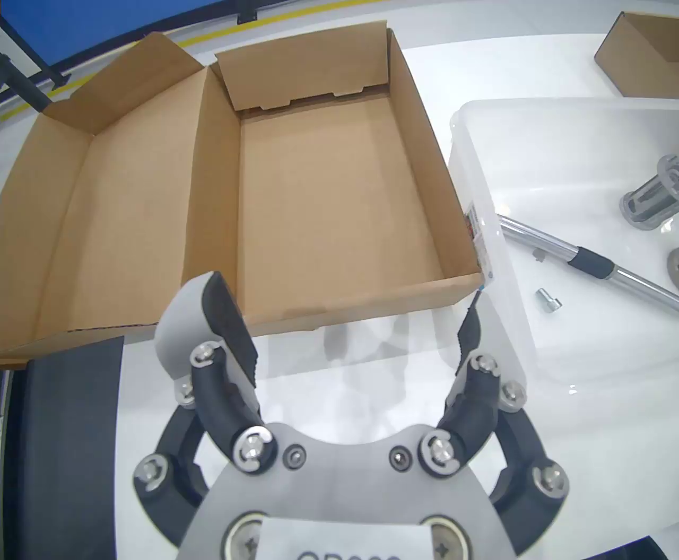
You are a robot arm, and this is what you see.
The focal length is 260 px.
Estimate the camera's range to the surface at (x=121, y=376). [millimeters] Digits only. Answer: 235
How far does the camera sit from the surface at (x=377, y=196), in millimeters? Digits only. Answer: 257
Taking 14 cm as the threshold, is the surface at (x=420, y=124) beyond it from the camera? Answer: Yep
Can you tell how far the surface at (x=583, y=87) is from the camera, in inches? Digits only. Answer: 12.0
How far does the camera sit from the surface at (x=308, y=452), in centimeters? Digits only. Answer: 6.1
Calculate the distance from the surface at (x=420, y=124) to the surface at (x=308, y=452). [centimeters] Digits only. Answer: 24.9
